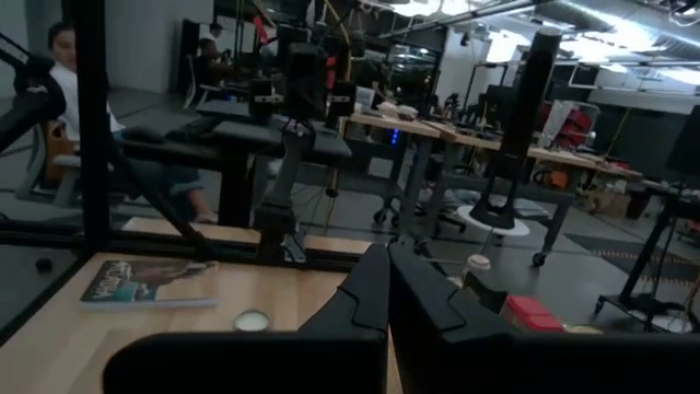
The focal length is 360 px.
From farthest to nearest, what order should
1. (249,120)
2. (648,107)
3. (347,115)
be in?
(648,107), (249,120), (347,115)

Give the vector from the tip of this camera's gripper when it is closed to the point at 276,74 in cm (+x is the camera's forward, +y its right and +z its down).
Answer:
(53.6, -15.1, -24.3)

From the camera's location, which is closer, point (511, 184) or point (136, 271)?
point (136, 271)

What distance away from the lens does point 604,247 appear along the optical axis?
12.305 feet

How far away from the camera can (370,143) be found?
3.310 meters

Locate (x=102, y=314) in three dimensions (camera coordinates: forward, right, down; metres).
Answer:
(0.589, -0.421, 0.195)

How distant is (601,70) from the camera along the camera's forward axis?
5201 millimetres

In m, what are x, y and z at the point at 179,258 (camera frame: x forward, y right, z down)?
(0.782, -0.384, 0.134)

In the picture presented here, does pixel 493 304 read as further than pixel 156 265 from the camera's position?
No

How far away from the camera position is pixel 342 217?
3343mm

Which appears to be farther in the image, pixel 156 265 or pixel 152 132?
pixel 152 132

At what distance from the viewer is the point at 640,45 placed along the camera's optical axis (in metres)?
4.791

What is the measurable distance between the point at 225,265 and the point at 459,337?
82.1 cm

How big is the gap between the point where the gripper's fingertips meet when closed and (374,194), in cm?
317.3

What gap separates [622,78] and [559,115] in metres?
1.183

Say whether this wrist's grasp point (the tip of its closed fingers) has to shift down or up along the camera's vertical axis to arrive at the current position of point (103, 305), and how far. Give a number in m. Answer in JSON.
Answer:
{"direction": "down", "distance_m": 0.165}

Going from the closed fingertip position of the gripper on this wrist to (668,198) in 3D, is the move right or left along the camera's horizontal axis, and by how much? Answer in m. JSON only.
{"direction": "right", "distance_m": 2.046}

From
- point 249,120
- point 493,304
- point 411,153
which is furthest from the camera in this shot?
point 411,153

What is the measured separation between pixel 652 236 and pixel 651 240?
2.4cm

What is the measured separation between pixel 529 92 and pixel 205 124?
150.0 centimetres

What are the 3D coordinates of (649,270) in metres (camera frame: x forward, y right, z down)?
(2.891, 2.434, 0.597)

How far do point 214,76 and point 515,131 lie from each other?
4.394 metres

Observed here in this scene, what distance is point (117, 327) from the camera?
22.50 inches

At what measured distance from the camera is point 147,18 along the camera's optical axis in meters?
4.975

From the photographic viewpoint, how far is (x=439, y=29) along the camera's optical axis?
5405 mm

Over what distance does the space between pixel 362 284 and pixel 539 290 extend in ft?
9.843

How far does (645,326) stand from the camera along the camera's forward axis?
2112 millimetres
